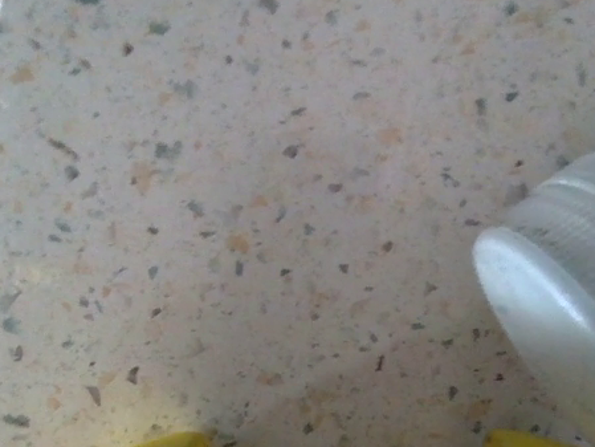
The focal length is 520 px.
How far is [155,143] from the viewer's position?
0.089 meters

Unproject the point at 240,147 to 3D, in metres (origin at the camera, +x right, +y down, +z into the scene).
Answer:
(-0.009, -0.013, 0.089)

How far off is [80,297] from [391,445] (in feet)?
0.201

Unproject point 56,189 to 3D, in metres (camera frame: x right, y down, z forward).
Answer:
(-0.040, -0.006, 0.089)

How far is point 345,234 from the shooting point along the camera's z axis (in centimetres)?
9.0

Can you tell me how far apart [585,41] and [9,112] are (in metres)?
0.097

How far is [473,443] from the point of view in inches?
3.65

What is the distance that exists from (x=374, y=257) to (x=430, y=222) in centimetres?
1.2

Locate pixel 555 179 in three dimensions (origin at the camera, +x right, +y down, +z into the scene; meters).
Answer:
(0.032, -0.005, 0.062)

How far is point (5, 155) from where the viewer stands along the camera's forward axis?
8.9cm

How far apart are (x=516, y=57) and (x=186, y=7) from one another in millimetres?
56

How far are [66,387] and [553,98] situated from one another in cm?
9.9

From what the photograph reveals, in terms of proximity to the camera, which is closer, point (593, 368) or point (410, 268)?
point (593, 368)

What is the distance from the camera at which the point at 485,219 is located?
9.0cm

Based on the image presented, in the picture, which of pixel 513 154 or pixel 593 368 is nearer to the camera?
pixel 593 368

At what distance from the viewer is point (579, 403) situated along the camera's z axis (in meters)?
0.058

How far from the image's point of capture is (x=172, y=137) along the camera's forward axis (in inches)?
3.50

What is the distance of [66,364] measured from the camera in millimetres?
91

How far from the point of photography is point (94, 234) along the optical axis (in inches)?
3.53

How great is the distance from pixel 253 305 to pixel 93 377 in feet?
0.100

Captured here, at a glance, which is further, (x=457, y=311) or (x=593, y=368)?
(x=457, y=311)
